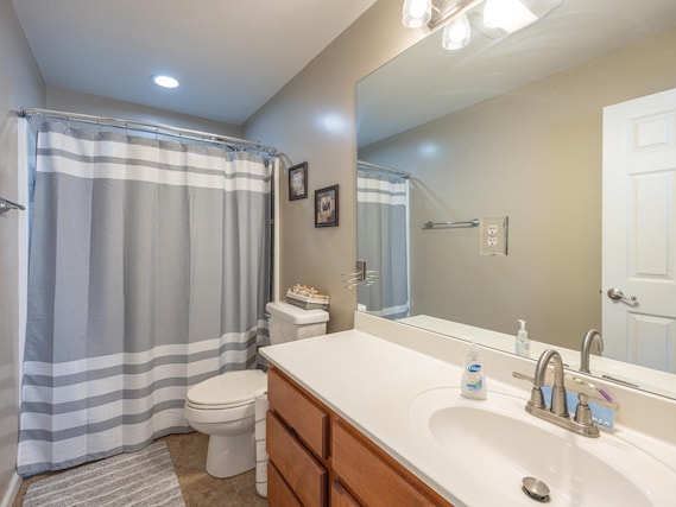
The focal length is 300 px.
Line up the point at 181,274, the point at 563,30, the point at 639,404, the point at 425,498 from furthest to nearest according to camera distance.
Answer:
the point at 181,274 → the point at 563,30 → the point at 639,404 → the point at 425,498

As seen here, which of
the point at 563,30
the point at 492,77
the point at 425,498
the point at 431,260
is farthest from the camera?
the point at 431,260

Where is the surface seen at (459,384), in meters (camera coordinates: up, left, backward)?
(-0.42, -0.39, -1.00)

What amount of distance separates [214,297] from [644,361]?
1973 millimetres

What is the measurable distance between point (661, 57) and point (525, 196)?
42 centimetres

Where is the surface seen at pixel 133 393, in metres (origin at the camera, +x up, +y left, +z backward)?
(-0.83, 1.21, -1.73)

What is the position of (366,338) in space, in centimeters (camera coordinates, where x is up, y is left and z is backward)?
(-40, -13, -145)

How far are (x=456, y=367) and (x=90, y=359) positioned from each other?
1.86 meters

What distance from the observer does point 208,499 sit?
1424mm

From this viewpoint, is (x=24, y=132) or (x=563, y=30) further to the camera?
(x=24, y=132)

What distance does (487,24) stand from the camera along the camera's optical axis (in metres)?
1.09

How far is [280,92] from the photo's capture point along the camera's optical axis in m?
2.19

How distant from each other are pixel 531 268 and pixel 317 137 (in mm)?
1336

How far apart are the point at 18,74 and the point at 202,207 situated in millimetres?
1085

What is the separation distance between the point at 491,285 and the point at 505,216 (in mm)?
250

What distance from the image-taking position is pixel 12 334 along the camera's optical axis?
1.37 meters

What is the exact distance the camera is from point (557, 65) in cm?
95

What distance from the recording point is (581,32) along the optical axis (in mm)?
903

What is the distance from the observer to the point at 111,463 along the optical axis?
1.62 m

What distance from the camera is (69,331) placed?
1530mm

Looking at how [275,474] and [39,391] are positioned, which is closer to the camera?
[275,474]

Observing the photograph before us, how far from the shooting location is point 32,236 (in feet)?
4.82

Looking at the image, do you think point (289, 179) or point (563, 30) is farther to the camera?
point (289, 179)
